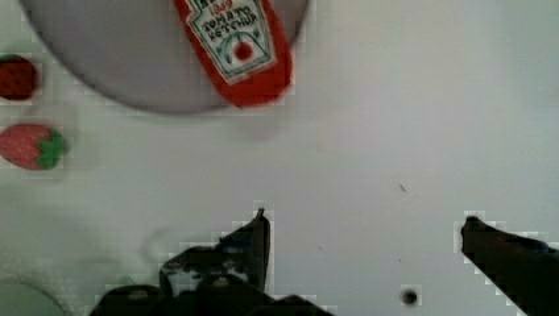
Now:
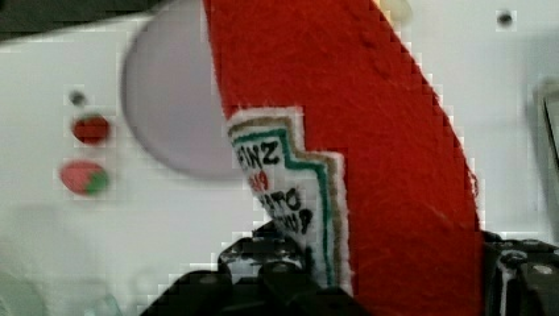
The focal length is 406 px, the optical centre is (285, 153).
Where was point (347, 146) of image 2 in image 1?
moved
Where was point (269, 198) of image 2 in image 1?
moved
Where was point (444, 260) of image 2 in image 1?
moved
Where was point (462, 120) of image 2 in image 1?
[515, 178]
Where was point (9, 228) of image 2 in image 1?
out of view
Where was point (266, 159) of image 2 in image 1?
moved
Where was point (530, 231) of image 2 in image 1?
out of view
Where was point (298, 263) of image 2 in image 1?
on the gripper
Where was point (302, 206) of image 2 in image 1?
moved
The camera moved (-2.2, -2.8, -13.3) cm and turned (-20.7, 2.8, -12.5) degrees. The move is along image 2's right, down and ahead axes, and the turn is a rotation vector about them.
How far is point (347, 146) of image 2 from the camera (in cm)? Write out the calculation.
Match in image 1: it moved, so can't triangulate
Estimated depth ≈ 12.3 cm
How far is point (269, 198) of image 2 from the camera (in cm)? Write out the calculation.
Match in image 1: it moved, so can't triangulate
Estimated depth ≈ 13.1 cm
